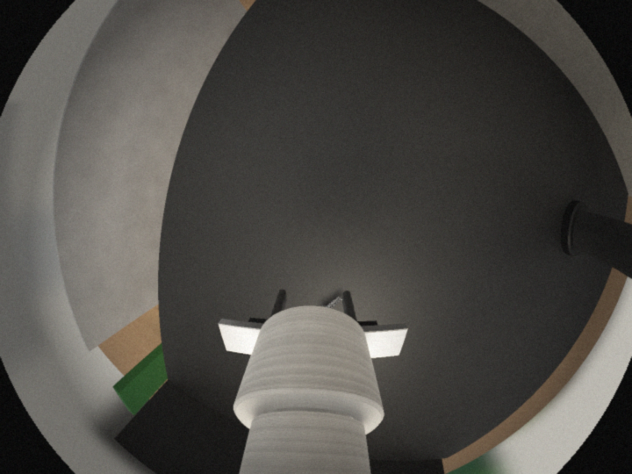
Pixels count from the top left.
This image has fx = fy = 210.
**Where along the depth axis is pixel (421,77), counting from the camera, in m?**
0.164 metres

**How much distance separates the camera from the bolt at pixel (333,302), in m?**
0.228 metres

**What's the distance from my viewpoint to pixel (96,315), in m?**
0.313 metres

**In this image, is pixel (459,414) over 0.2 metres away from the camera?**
yes

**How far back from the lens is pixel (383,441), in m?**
0.307 metres

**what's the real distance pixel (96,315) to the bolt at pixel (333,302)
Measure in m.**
0.638 metres

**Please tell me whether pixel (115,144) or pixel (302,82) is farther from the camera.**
pixel (115,144)

